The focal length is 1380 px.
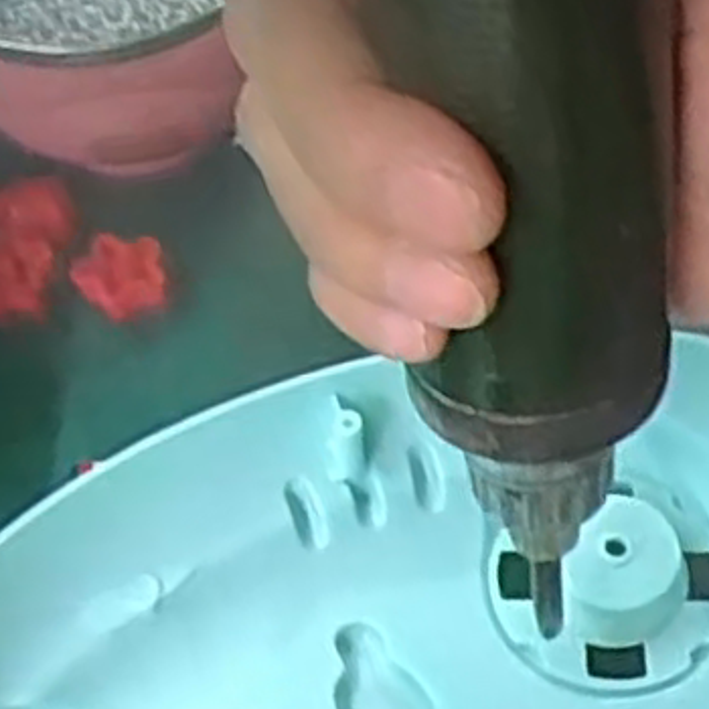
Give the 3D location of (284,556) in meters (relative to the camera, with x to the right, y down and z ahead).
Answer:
(-0.015, 0.044, 0.302)

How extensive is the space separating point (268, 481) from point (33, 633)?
58 mm

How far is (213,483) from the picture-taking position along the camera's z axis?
0.297 meters

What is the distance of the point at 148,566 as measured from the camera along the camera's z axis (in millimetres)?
293

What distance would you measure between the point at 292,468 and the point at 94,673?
0.059m

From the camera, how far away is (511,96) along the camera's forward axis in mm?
169

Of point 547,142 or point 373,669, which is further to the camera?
point 373,669

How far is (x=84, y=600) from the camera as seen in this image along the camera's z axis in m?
0.288

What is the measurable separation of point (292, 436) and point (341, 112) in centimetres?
13.7

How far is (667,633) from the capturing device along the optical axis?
291mm

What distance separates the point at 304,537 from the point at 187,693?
0.137 ft

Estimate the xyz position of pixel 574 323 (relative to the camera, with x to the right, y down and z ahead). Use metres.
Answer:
(0.031, -0.004, 0.193)

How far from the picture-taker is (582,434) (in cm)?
20.5

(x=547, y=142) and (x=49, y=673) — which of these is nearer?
(x=547, y=142)

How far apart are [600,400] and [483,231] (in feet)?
0.140

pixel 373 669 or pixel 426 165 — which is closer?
pixel 426 165

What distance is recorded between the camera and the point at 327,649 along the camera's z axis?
29.6 cm

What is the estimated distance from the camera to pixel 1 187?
0.438 m

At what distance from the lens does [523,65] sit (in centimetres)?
16.6

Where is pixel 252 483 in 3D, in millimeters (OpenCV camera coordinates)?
(-22, 28, 300)
